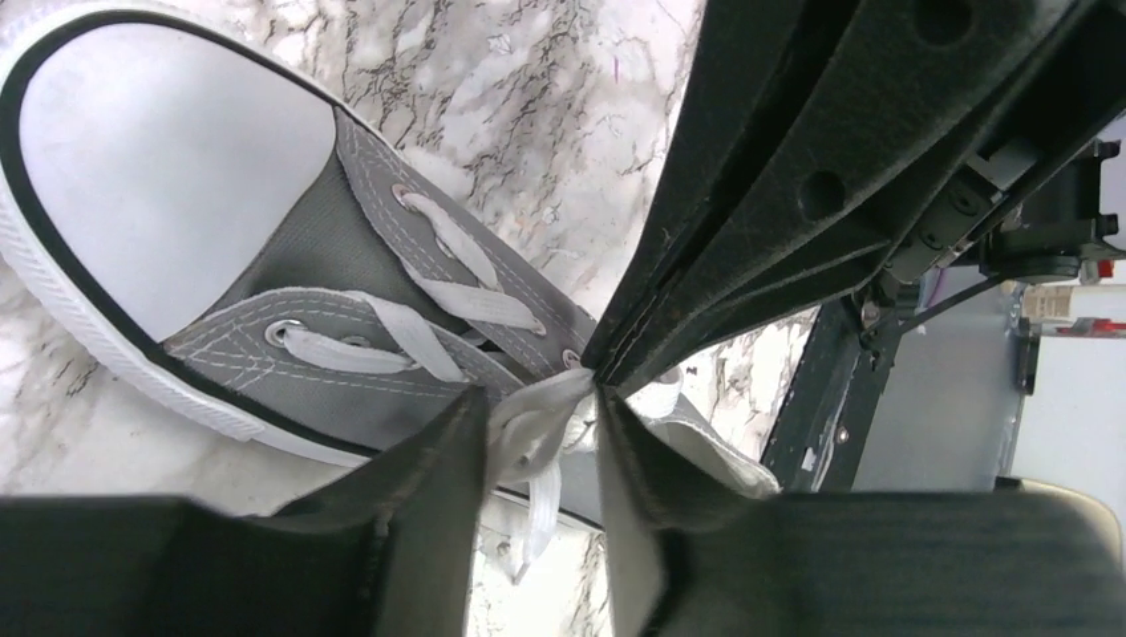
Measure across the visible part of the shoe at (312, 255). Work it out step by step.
Physical size ≈ 8.7 cm
Edges: (224, 432), (374, 132)
Size in the image = √((374 − 224)² + (432 − 132)²) = 335 px
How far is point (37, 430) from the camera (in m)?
0.137
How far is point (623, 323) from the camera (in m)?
0.140
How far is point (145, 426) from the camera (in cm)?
15.1
